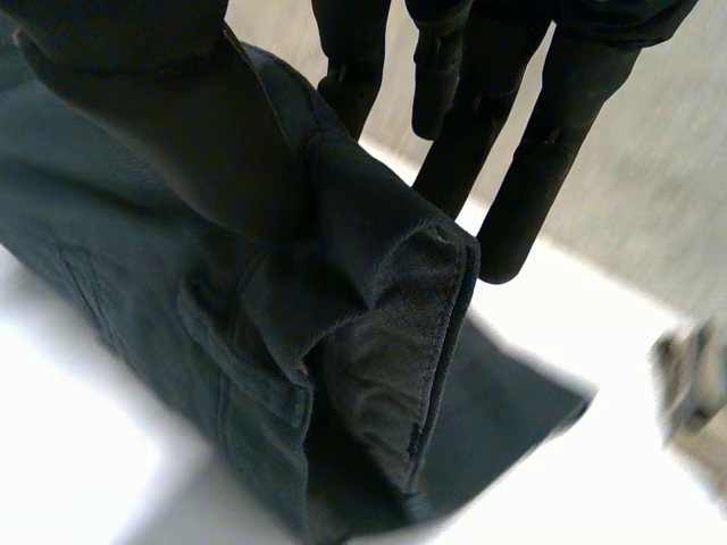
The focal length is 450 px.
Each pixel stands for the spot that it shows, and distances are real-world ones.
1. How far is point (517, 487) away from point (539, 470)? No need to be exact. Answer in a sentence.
distance from point (517, 487) to point (539, 470) is roughly 3 centimetres
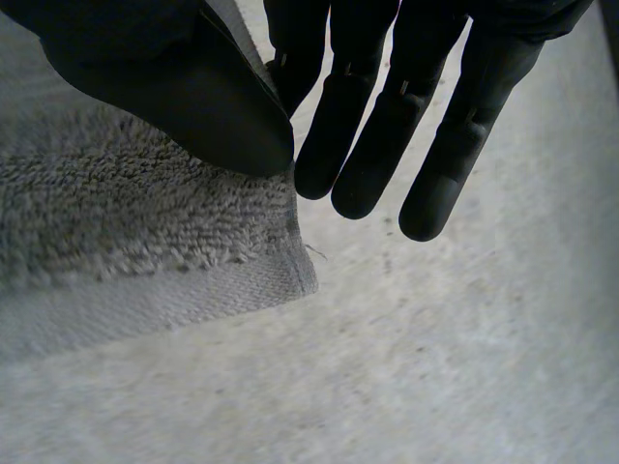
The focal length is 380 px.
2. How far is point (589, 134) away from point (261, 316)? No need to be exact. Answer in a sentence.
distance from point (589, 134) to point (261, 316) is roughly 100 centimetres
